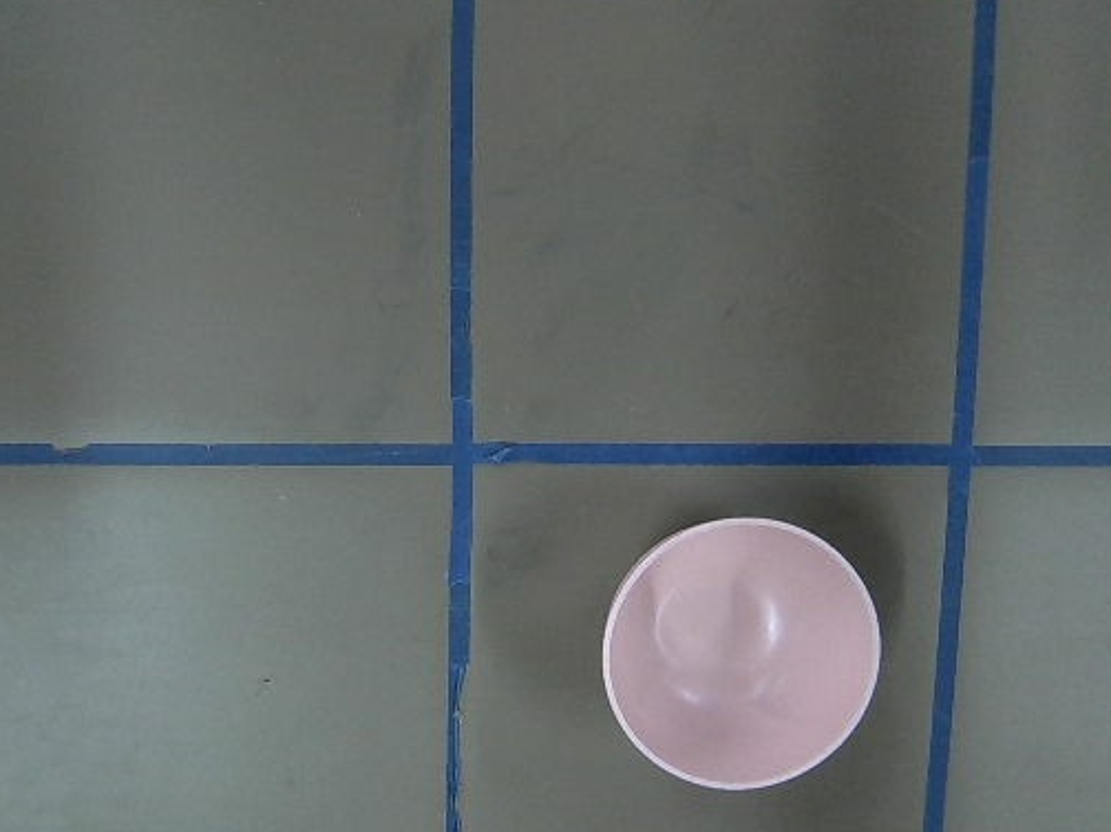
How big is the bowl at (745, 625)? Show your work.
Physical size ~ 12.2 cm
Edges: (604, 654), (880, 654)
Size in the image = 880 - 604 = 276 px
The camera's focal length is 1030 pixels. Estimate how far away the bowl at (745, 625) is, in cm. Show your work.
Depth = focal length * physical size / size in the image = 1030 * 12.2 / 276 = 45.5 cm
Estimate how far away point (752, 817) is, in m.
0.513
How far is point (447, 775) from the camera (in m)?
0.505
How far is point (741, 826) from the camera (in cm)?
51.3
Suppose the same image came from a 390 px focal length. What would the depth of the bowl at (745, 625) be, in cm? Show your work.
Depth = focal length * physical size / size in the image = 390 * 12.2 / 276 = 17.2 cm
